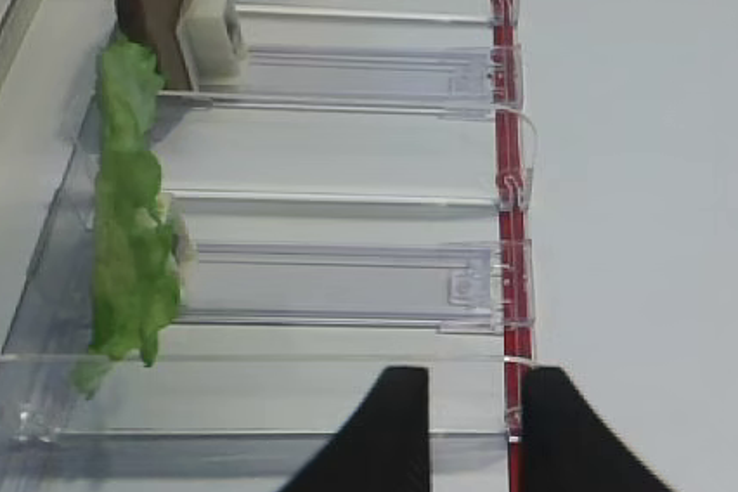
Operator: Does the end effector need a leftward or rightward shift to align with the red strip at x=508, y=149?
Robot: right
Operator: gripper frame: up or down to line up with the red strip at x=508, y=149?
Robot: Down
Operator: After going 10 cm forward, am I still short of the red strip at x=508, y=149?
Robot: Yes
